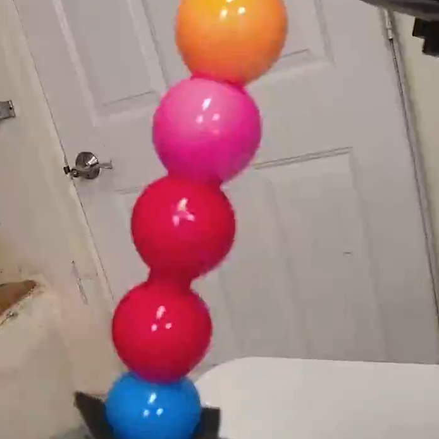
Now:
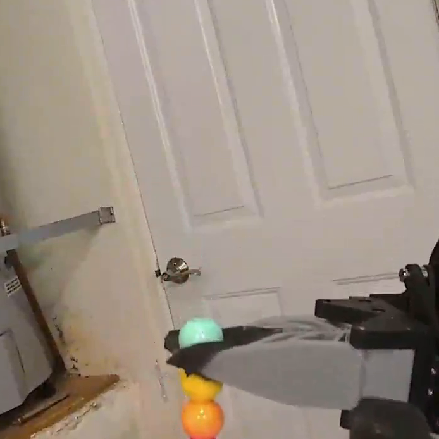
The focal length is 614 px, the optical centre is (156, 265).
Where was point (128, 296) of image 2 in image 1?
[38, 196]
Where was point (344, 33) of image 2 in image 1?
out of view
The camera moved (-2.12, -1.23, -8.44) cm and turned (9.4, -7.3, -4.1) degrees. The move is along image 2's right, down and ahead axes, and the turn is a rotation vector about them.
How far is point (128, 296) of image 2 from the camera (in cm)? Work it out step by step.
Same point in image 1: (38, 196)
Lens distortion: small
With the camera's turn undone = (38, 196) rotated by (-9.4, 7.3, 4.1) degrees = (120, 292)
Disparity in x = 120 - 128 = -8 px, too small to triangulate
Estimated depth ≈ 169.9 cm
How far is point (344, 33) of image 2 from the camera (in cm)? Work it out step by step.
Same point in image 1: out of view, so can't triangulate
Estimated depth ≈ 124.5 cm
